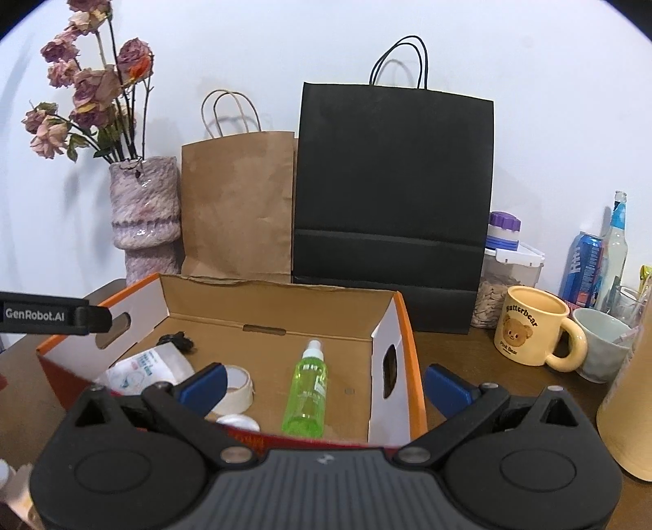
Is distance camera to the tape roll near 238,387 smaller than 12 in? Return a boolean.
true

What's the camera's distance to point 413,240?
14.6 in

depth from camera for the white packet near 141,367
8.9 in

